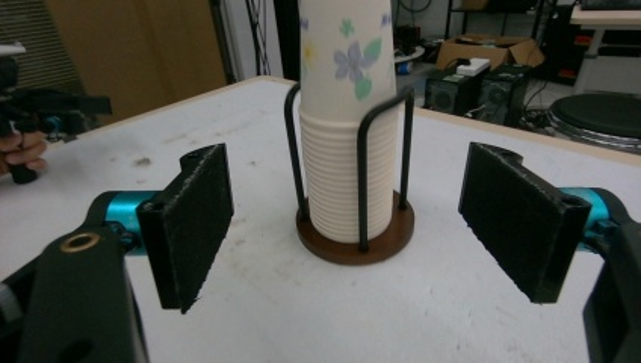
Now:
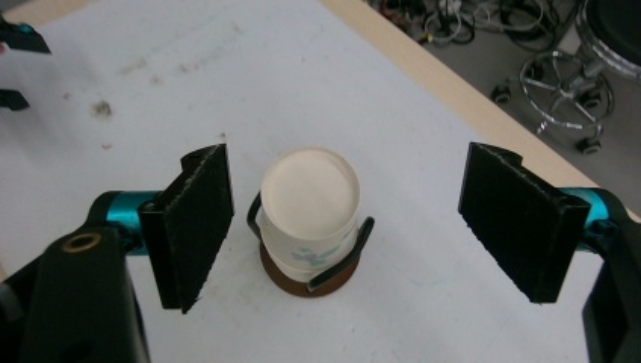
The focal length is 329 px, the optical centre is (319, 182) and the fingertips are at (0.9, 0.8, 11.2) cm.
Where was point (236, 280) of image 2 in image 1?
[270, 260]
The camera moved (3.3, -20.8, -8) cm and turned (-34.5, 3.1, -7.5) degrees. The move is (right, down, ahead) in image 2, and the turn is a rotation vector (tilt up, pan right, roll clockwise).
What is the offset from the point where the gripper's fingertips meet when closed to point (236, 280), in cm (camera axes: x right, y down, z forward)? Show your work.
Same point in image 1: (270, 260)
Lens distortion: small
Corrected for the turn = (270, 260) rotated by (34.5, -3.1, 7.5) degrees = (252, 46)
Parallax in y = 46 - 280 = -234 px
Pixels from centre = 46 - 182 = -136 px
Depth = (focal length · move down - pixels from centre · move ahead) / parallax = (329 · (-20.8) - (-136) · (-8)) / (-234) = (-6843.2 - 1088) / (-234) = -7931.2 / (-234) = 33.9 cm
Right of the camera = (x - centre x) · depth / focal length = (236 - 319) · 33.9 / 329 = -8.6 cm
Down from the camera = (y - centre y) · depth / focal length = (280 - 182) · 33.9 / 329 = 10.1 cm
From the fingertips = (right, down, depth) - fingertips = (-8.6, 10.1, 33.9) - (0.9, 0.8, 11.2) = (-9.5, 9.3, 22.7) cm
Between the fingers? no
